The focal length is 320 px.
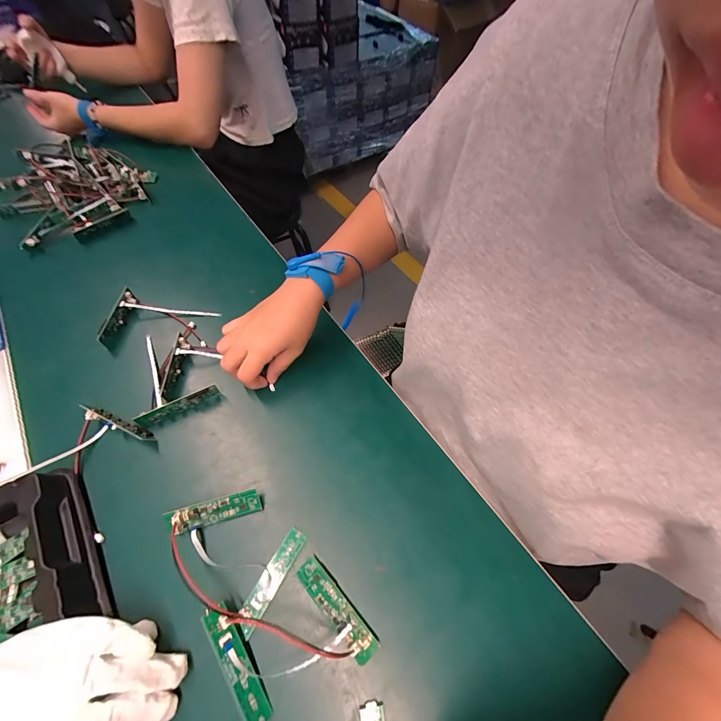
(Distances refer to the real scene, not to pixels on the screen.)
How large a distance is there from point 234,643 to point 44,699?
4.39 inches

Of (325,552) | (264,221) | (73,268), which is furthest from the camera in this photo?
(264,221)

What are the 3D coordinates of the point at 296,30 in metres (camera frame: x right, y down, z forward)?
(-0.241, -1.250, 1.204)

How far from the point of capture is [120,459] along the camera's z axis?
32.2 cm

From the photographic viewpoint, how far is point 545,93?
0.174 metres

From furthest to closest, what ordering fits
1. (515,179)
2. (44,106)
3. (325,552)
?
(44,106)
(325,552)
(515,179)

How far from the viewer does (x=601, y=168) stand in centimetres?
16.5

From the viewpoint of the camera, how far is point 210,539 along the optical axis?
28.9 cm

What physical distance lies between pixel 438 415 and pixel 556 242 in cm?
19.0

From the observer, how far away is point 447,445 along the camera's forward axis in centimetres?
34.0

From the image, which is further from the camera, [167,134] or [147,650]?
[167,134]

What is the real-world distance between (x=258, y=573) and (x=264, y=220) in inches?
32.62

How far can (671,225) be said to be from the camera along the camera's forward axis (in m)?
0.150

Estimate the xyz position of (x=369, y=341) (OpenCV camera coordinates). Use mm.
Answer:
(29, -62, 1050)

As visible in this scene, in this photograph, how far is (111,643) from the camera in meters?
0.221

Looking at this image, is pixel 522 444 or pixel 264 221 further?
pixel 264 221

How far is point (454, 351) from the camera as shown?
26.3cm

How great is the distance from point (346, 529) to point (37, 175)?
654 mm

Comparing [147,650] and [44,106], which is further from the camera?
[44,106]

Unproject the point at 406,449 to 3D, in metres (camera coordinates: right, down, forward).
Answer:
(0.048, 0.092, 0.332)

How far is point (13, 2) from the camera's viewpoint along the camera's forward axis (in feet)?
2.916

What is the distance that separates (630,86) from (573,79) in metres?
0.028

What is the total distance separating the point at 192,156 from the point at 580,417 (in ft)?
2.515
